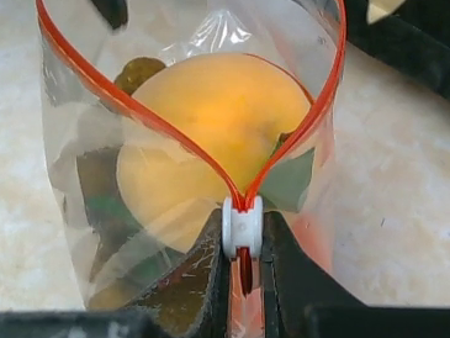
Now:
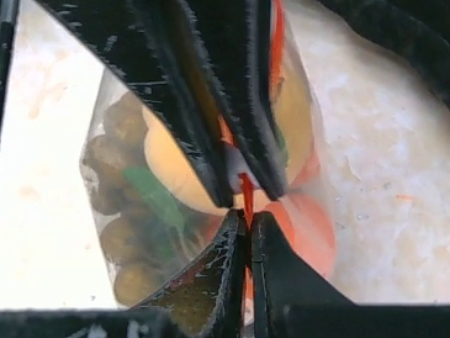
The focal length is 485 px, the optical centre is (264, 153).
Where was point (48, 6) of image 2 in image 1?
moved
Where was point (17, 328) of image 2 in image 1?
on the gripper
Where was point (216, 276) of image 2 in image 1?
on the gripper
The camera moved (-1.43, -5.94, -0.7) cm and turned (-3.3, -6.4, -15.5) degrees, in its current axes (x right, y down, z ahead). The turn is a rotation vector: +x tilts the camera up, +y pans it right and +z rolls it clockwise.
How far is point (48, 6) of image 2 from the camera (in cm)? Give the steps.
Match in image 1: it moved, so can't triangulate
Depth ~ 8.5 cm
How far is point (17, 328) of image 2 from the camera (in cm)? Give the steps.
Match in image 1: it moves with the camera, so can't triangulate
Depth ~ 3.3 cm
